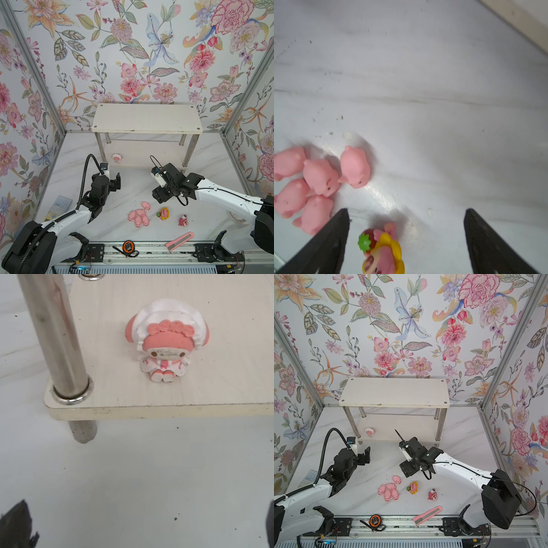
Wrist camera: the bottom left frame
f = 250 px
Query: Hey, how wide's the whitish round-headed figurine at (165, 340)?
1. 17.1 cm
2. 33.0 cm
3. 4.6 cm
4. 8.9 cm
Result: 3
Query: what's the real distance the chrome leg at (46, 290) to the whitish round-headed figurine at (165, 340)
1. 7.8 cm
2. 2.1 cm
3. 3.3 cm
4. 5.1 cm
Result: 1
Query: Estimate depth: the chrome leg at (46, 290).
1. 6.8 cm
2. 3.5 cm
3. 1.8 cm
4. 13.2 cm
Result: 4
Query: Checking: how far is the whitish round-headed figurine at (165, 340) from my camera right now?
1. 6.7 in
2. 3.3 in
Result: 1
